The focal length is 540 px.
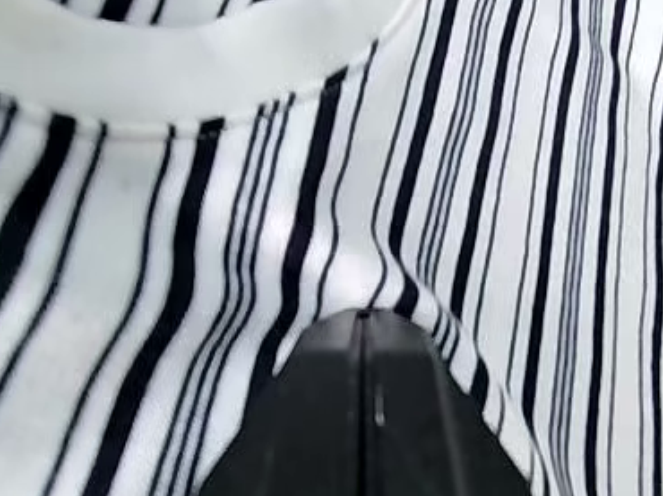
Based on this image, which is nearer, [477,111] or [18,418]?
[18,418]

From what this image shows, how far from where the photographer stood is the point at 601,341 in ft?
0.445

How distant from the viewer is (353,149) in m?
0.112

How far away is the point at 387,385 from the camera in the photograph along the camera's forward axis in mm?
69

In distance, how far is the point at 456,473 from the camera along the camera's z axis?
5.9 cm

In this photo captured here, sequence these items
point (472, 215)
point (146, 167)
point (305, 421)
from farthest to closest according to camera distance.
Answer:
1. point (472, 215)
2. point (146, 167)
3. point (305, 421)

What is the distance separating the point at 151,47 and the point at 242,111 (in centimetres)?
1.8

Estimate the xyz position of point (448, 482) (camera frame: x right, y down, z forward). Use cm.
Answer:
(1.3, 2.6, 5.8)

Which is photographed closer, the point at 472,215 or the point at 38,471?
the point at 38,471

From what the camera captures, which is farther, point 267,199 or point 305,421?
point 267,199

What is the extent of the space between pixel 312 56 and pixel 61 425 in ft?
0.265

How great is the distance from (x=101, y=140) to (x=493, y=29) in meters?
0.103

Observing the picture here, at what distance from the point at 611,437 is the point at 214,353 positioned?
4.00 inches

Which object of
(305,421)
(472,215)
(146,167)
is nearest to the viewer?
(305,421)

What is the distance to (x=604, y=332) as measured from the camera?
13.7 cm

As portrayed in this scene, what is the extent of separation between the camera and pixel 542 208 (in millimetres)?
135

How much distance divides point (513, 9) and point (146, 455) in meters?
0.139

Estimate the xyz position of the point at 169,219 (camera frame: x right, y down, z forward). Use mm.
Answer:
(-27, -5, 89)

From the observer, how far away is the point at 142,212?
0.087 meters

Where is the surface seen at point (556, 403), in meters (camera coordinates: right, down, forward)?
(0.052, 0.036, 0.125)

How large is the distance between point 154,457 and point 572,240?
0.110 metres

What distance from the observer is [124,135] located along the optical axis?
0.089 meters

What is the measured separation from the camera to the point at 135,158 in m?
0.089
